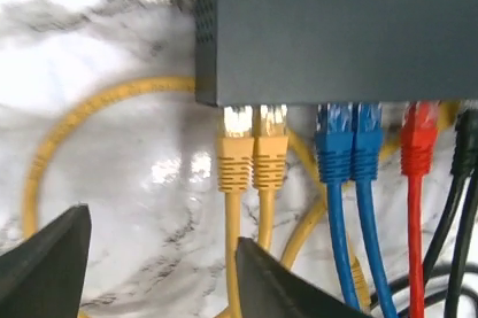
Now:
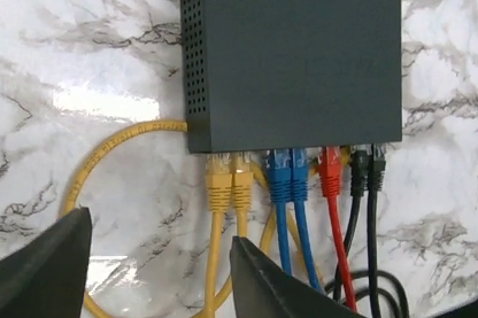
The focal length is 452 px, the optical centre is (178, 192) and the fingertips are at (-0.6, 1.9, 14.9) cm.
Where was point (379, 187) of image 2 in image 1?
out of view
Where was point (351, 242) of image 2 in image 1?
[443, 230]
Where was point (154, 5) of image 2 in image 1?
out of view
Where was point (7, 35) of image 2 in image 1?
out of view
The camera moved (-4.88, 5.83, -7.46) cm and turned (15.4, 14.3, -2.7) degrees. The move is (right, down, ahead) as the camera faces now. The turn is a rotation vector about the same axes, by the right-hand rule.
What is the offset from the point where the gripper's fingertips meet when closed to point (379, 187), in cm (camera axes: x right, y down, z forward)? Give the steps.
In image 1: out of view, so can't triangulate
Depth by eye ≈ 32.0 cm
Right of the camera = (x − centre x) × depth ÷ focal length = (379 − 178) × 32.0 ÷ 452 = 14.2 cm
Down from the camera = (y − centre y) × depth ÷ focal length = (187 − 192) × 32.0 ÷ 452 = -0.4 cm
Offset = (right, down, depth) − fingertips = (14.2, -0.4, 32.0) − (-0.6, 1.9, 14.9) = (14.8, -2.3, 17.1) cm
Would the fingertips close on that exact spot? no
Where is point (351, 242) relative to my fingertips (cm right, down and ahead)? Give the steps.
In image 1: (443, 230)
Lens distortion: small
Corrected for the turn = (443, 230) rotated by (-15.4, -14.3, 2.7) degrees = (314, 357)
Shift in y = 357 − 242 = 115 px
Pixels from centre = 357 − 192 = 165 px
Depth = (focal length × move down − pixels from centre × move ahead) ÷ shift = (452 × 5.83 − 165 × (-7.46)) ÷ 115 = (2635.16 − (-1230.9)) ÷ 115 = 3866.06 ÷ 115 = 33.6 cm
Right of the camera = (x − centre x) × depth ÷ focal length = (351 − 178) × 33.6 ÷ 452 = 12.9 cm
Down from the camera = (y − centre y) × depth ÷ focal length = (242 − 192) × 33.6 ÷ 452 = 3.7 cm
Offset = (right, down, depth) − fingertips = (12.9, 3.7, 33.6) − (-0.6, 1.9, 14.9) = (13.5, 1.8, 18.7) cm
Would the fingertips close on that exact spot? no
